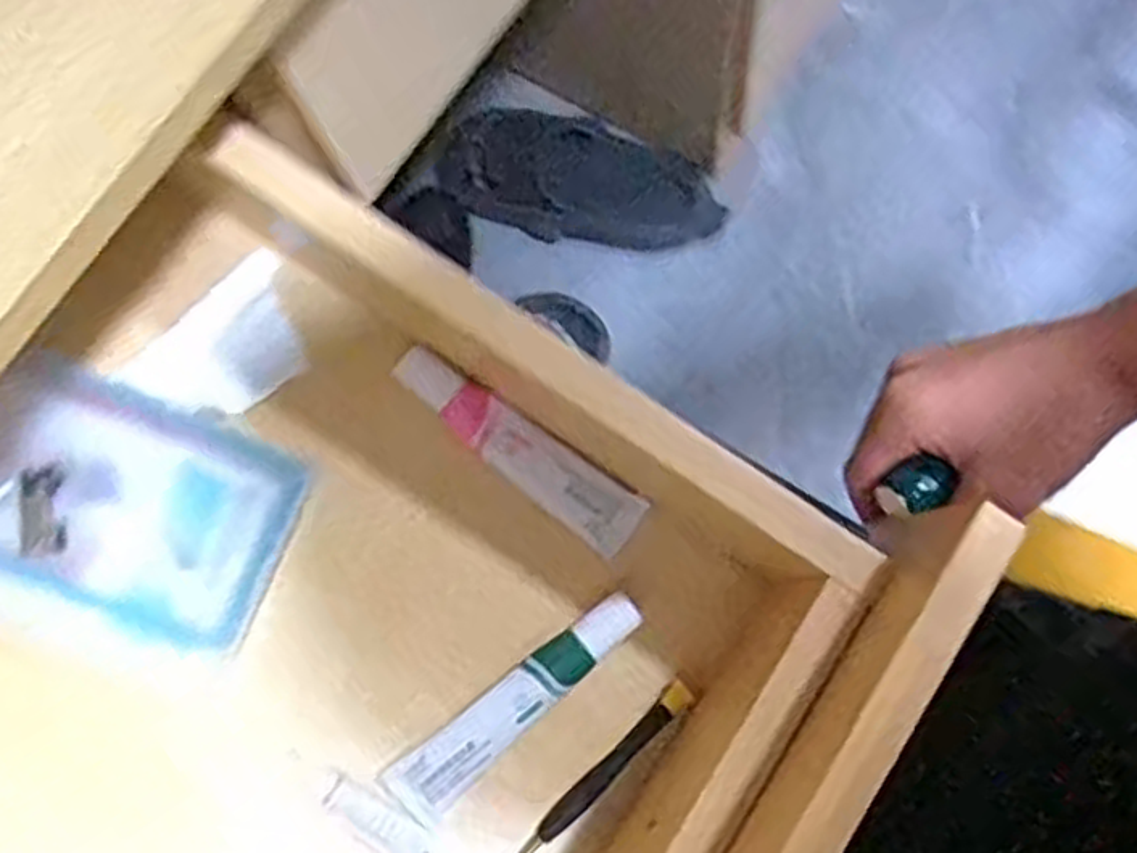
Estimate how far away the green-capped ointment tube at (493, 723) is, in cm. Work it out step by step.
Edges: (401, 805), (620, 593)
True span ≈ 12.2 cm
Span in the image = √((620 − 401)² + (805 − 593)²) = 305 px
Focal length ≈ 1060 px
Depth = focal length × true span / span in the image = 1060 × 12.2 / 305 = 42.4 cm
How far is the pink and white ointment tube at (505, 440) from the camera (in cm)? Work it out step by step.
Edges: (393, 367), (632, 533)
True span ≈ 12.0 cm
Span in the image = √((632 − 393)² + (533 − 367)²) = 291 px
Depth = focal length × true span / span in the image = 1060 × 12.0 / 291 = 43.7 cm
